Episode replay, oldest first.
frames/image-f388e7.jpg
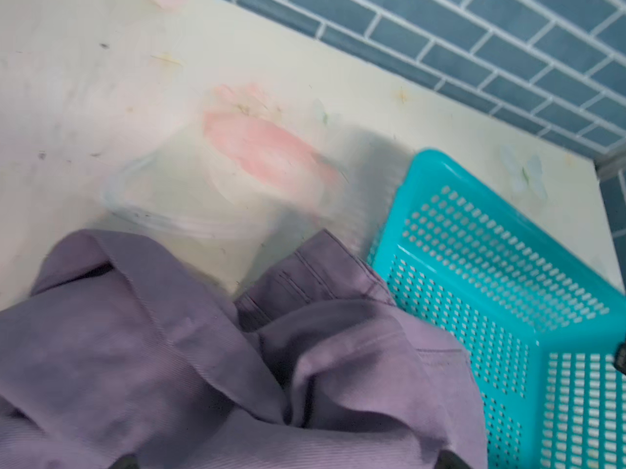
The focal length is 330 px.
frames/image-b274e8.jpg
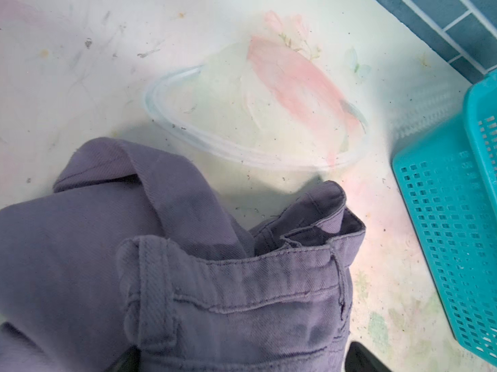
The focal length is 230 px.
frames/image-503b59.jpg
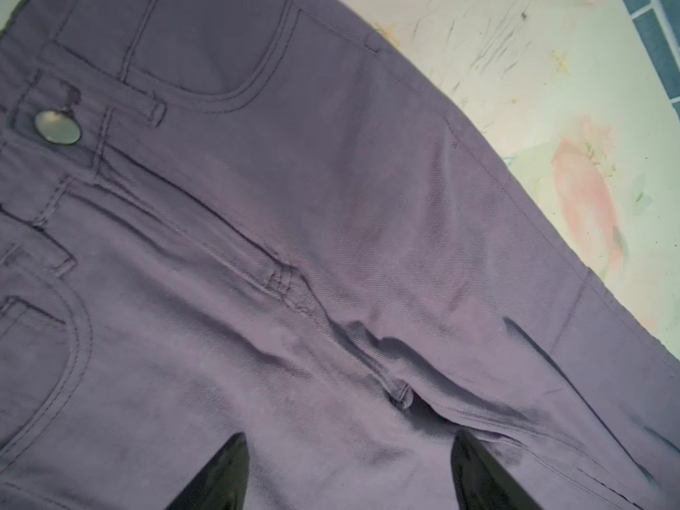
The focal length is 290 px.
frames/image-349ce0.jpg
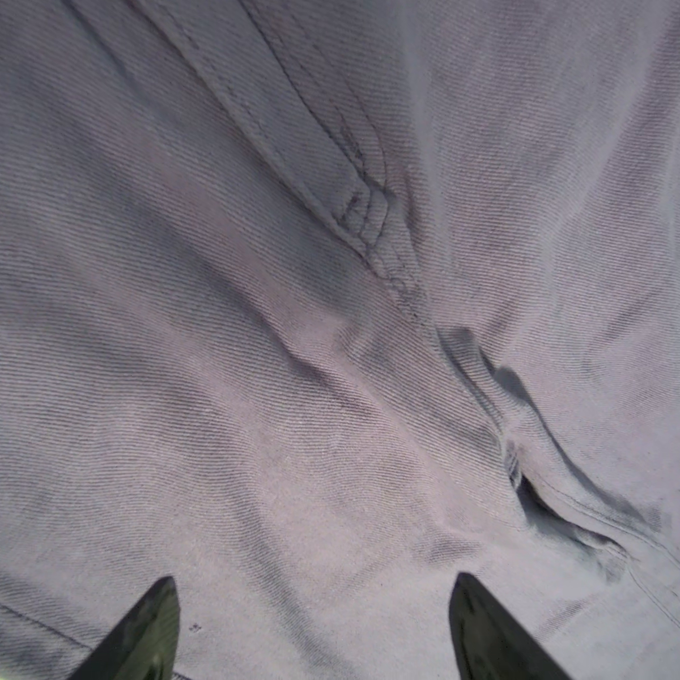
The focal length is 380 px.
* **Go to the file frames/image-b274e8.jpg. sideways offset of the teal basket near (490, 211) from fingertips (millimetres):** right by 251
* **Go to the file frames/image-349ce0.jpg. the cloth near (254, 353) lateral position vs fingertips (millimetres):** left by 22
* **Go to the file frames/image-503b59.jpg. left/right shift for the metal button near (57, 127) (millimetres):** left by 162
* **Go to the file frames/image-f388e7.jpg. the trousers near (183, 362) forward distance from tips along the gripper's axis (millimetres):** 109
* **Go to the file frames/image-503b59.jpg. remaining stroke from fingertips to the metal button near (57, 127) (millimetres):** 119
